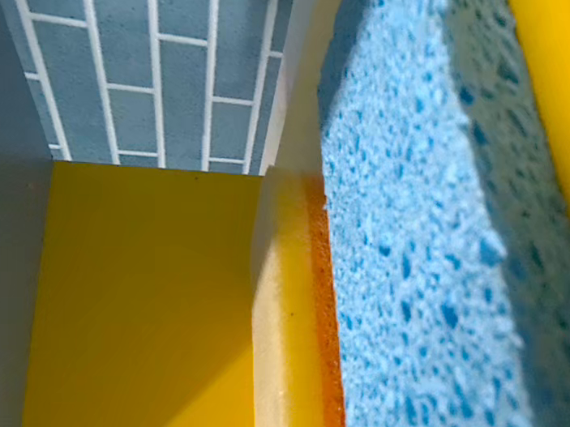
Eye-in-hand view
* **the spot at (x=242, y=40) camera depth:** 475 mm.
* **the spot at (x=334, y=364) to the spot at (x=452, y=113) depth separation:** 105 mm.
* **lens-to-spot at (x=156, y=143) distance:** 591 mm.
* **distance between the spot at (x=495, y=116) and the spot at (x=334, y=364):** 122 mm.
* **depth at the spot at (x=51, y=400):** 288 mm.
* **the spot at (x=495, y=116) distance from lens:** 73 mm.
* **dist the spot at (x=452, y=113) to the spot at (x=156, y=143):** 537 mm.
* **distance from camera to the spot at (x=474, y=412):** 64 mm.
